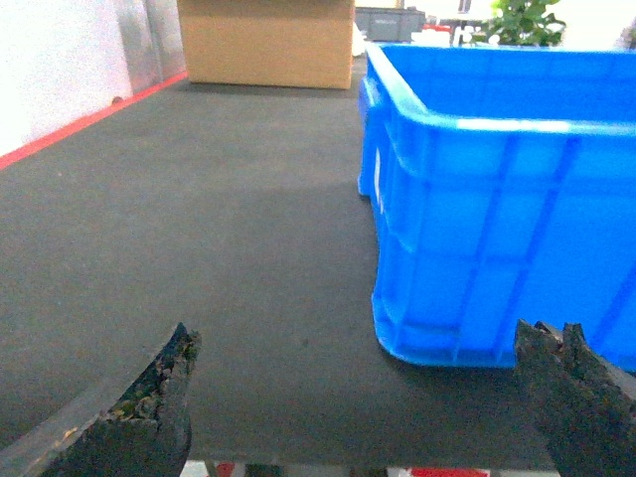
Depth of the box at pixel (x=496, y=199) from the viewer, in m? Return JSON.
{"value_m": 0.203}

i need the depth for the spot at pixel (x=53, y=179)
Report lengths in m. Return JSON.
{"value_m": 0.531}

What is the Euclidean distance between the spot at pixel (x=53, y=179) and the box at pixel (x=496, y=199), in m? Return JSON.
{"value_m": 0.559}

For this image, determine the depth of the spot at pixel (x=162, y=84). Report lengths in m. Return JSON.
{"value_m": 1.135}

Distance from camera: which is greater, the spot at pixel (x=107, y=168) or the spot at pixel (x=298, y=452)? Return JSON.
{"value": "spot at pixel (x=107, y=168)"}

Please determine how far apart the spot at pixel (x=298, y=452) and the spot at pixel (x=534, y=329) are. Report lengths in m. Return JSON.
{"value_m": 0.180}

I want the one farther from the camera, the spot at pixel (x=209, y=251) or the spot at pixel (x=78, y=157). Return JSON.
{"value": "spot at pixel (x=78, y=157)"}

